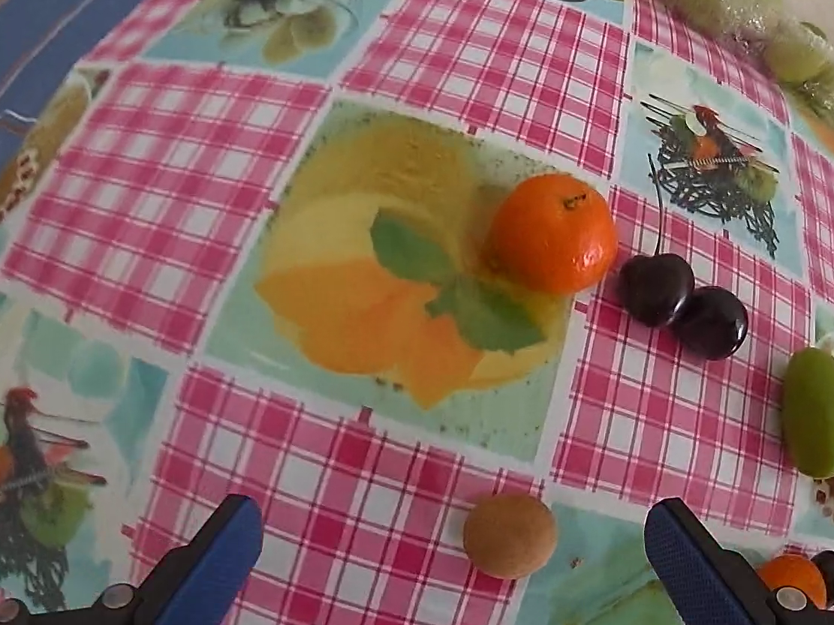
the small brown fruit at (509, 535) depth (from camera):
12.0 cm
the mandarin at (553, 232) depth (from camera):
12.9 cm
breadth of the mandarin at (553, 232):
4.0 cm
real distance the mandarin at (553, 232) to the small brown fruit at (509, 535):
8.7 cm
